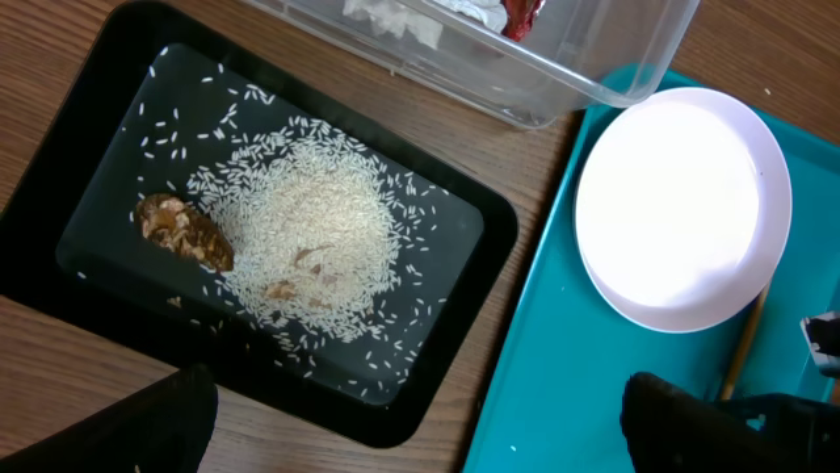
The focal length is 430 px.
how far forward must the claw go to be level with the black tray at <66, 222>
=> Around 172 mm forward.
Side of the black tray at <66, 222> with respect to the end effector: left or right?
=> Left, as far as I can tell.
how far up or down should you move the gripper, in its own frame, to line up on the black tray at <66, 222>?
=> Go 36 mm down.
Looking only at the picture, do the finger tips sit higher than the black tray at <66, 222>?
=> No.
